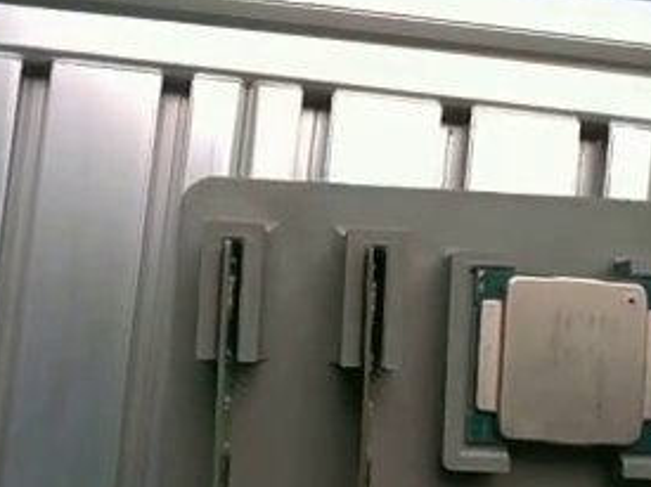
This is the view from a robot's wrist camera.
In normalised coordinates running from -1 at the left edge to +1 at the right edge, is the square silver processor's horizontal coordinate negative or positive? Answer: positive
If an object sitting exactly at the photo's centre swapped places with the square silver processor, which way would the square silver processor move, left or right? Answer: left
